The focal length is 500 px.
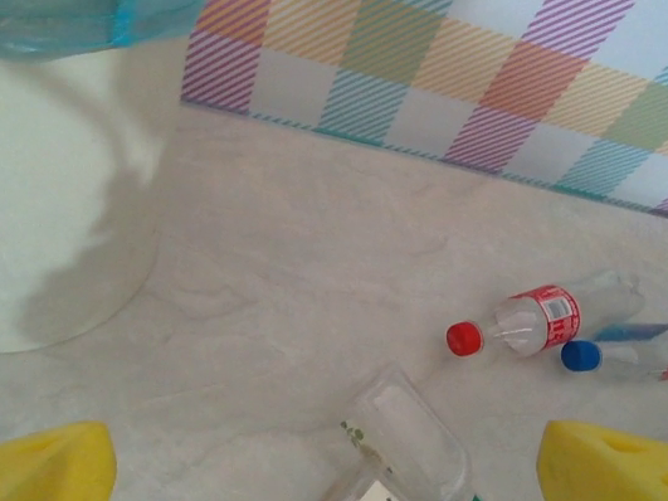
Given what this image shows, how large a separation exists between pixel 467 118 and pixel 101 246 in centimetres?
46.8

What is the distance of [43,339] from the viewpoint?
1.171ft

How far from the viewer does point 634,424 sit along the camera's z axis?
1.628ft

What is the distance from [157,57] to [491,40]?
423 mm

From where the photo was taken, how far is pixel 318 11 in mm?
507

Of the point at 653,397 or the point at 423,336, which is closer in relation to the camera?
the point at 423,336

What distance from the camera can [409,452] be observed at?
353 millimetres

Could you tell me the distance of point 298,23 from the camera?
51.6 centimetres

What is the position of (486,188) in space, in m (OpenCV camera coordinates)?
(0.195, -0.080, 0.639)

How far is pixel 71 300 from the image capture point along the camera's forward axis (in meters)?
0.329

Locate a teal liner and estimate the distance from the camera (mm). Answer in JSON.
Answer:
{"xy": [54, 1], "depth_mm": 158}

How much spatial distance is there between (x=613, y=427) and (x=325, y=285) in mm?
318

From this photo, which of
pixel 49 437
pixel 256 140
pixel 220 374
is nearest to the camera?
pixel 49 437

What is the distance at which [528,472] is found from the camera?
0.432 metres

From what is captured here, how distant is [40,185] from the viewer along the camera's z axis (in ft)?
0.732

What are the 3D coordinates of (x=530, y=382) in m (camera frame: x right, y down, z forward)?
(0.194, 0.130, 0.488)

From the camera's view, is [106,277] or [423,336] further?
[423,336]

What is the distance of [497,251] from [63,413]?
1.526 feet
